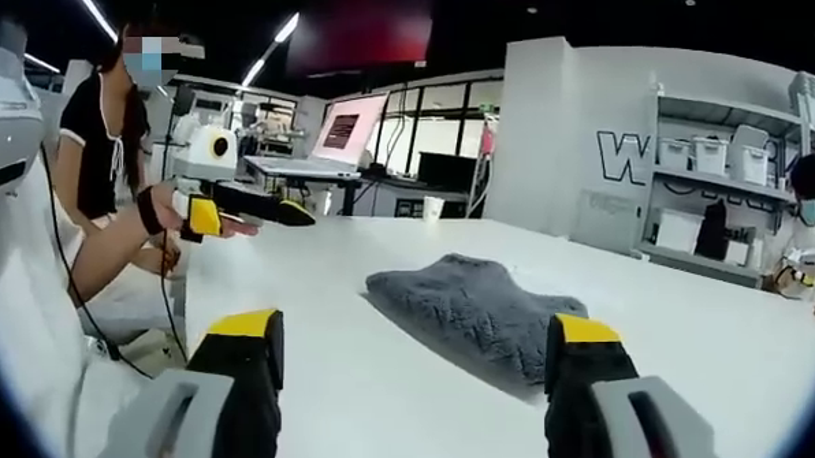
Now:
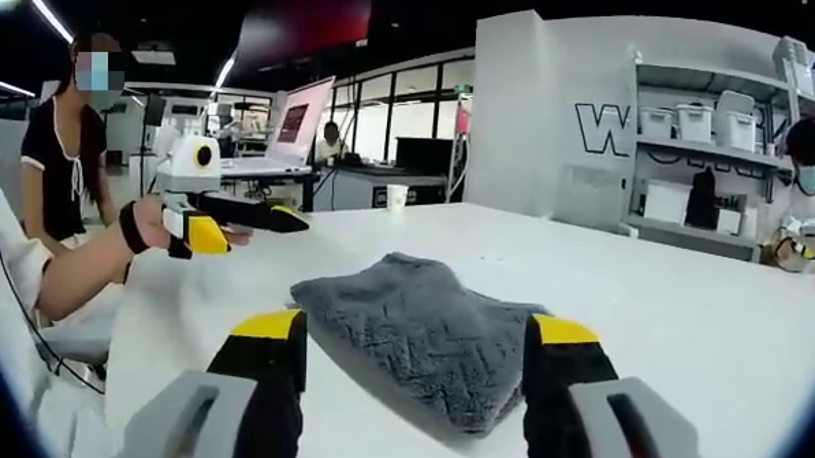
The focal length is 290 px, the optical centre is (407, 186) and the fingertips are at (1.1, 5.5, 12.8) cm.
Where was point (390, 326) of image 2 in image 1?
[472, 305]
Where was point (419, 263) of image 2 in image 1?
[476, 262]
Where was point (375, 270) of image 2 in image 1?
[436, 267]
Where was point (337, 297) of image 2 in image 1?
[412, 286]
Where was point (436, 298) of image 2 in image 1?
[499, 288]
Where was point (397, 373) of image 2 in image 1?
[480, 340]
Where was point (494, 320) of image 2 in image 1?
[543, 307]
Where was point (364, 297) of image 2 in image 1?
[437, 286]
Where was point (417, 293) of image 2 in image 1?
[482, 284]
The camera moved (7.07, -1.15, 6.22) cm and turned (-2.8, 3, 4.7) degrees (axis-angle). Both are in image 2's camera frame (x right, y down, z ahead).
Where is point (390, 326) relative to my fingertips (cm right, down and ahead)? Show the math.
Same point in image 1: (472, 305)
Lens distortion: too large to triangulate
Estimated depth ≈ 21.1 cm
Right of the camera ≈ -1.4 cm
Down from the camera ≈ 11.1 cm
Offset = (right, down, depth) - fingertips = (-1.4, 11.1, 21.1) - (1.1, 5.5, 12.8) = (-2.5, 5.6, 8.3) cm
If I closed now, would that point be between the fingertips? no
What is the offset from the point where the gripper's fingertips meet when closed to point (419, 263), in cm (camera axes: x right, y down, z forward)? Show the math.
Same point in image 1: (476, 262)
Lens distortion: too large to triangulate
Estimated depth ≈ 33.9 cm
Right of the camera ≈ 1.4 cm
Down from the camera ≈ 9.2 cm
Offset = (right, down, depth) - fingertips = (1.4, 9.2, 33.9) - (1.1, 5.5, 12.8) = (0.3, 3.7, 21.1) cm
If I closed now, would that point be between the fingertips? no
